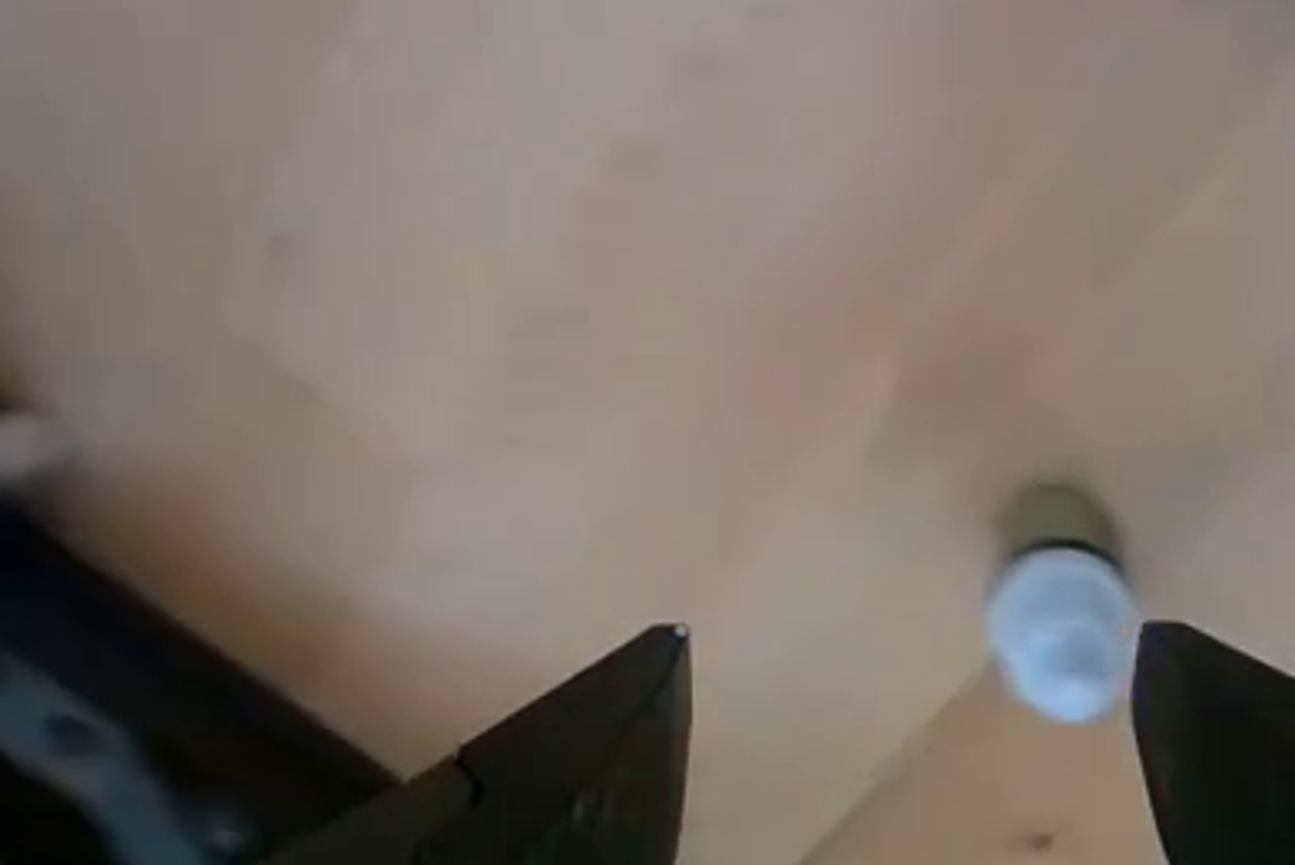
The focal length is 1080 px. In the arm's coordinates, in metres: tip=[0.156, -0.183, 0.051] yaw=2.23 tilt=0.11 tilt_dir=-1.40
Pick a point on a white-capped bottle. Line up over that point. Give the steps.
White-capped bottle: at (1061, 614)
Spot straight below the gripper: (886, 482)
Error right in the image ≈ 0.023 m
Error up in the image ≈ -0.005 m
Image right, in the arm's axes = (cos(yaw), sin(yaw)) = (cos(2.23), sin(2.23)) = (-0.612, 0.790)
Image up, in the arm's axes = (-sin(yaw), cos(yaw)) = (-0.790, -0.612)
Move = error right · image right + error up · image up = 0.023 · (-0.612, 0.790) + (-0.005) · (-0.790, -0.612) = (-0.010, 0.021) m
Goal = tip + move = (0.156, -0.183) + (-0.010, 0.021) = (0.146, -0.162) m
Length of the move = √((-0.010)² + 0.021²) = 0.023 m
Lined up already (within 0.02 m)? 0.023 ≥ 0.02, so no
